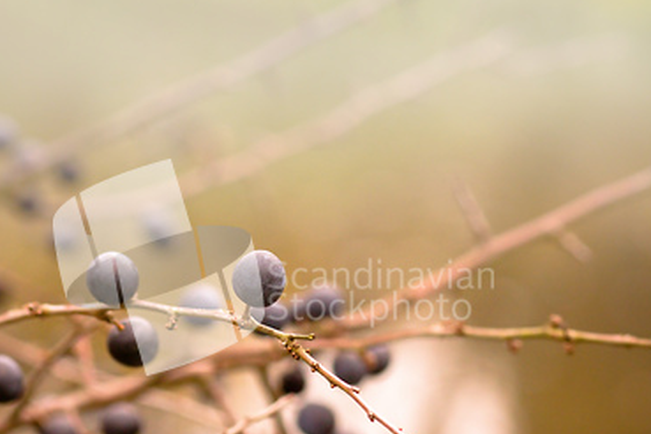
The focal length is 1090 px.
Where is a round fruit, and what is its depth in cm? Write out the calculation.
Position in the image: (258, 279)
Endpoints: (253, 306), (265, 251)
Span in pixels = sqrt((265 - 253)^2 + (306 - 251)^2) = 56 px
Real span: about 1.2 cm
Depth = focal length * real span / span in pixels = 1090 * 1.2 / 56 = 23.4 cm
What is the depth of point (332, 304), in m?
0.309
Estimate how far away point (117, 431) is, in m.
0.315
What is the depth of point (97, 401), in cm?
32.8
